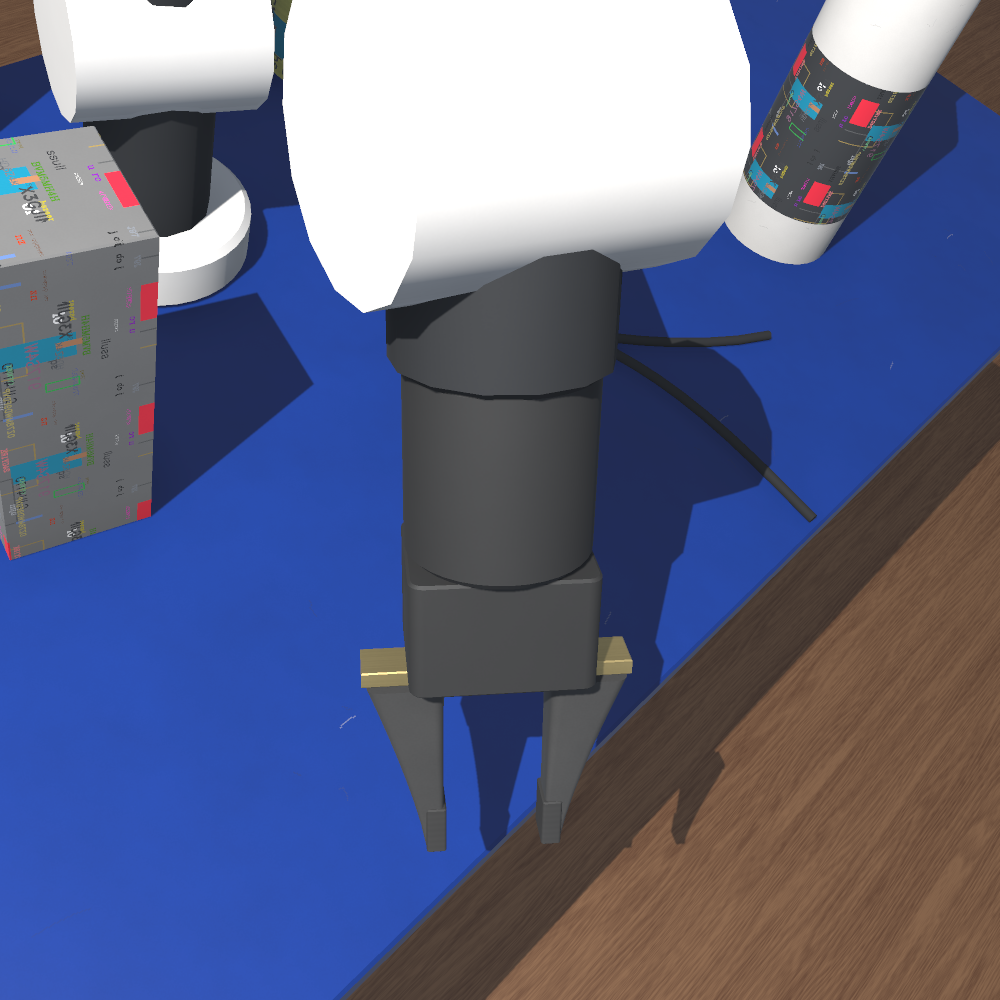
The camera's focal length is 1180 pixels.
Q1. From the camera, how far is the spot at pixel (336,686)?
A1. 59.6 centimeters

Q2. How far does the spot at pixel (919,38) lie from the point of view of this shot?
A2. 74.6 centimeters

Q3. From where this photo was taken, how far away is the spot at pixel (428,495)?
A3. 36.6 centimeters

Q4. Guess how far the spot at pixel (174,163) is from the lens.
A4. 66.1 centimeters

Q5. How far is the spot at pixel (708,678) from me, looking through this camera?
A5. 175.0 centimeters

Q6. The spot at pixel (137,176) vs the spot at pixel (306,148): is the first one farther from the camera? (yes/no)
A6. Yes

